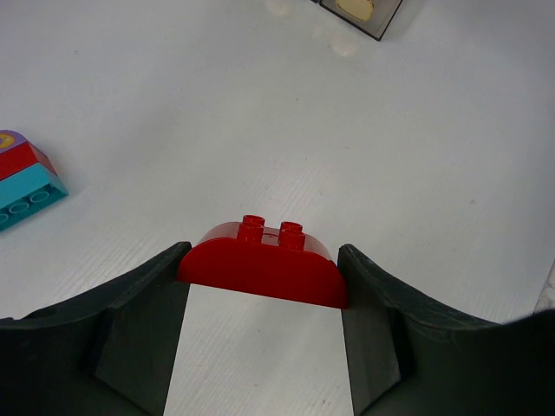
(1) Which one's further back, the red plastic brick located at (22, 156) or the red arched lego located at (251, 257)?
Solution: the red plastic brick
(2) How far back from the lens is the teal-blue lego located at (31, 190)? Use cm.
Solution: about 24.4 cm
